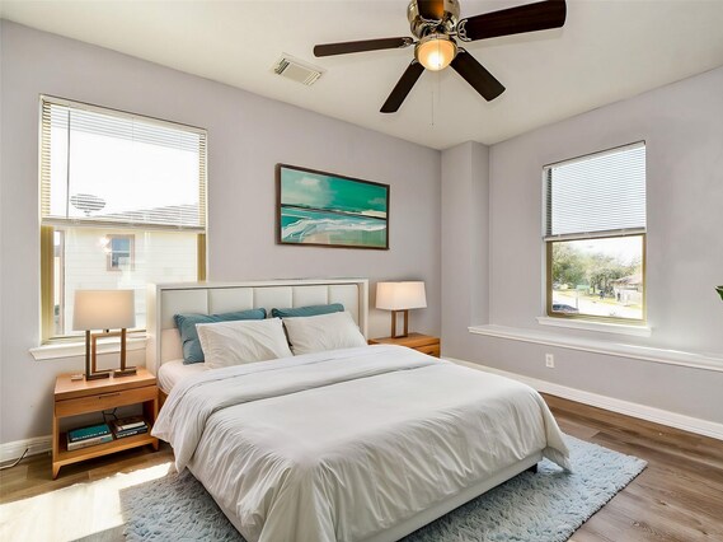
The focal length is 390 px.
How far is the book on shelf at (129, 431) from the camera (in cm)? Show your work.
Edges: (113, 433), (148, 427)
True size ≈ 23.6 cm
Size in the image = √((148 - 113)² + (433 - 427)²) = 36 px
Distance = focal length × true size / size in the image = 390 × 23.6 / 36 = 255.7 cm
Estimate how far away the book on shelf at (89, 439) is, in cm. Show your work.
Edges: (66, 441), (111, 431)
True size ≈ 29.4 cm
Size in the image = √((111 - 66)² + (441 - 431)²) = 46 px
Distance = focal length × true size / size in the image = 390 × 29.4 / 46 = 249.3 cm
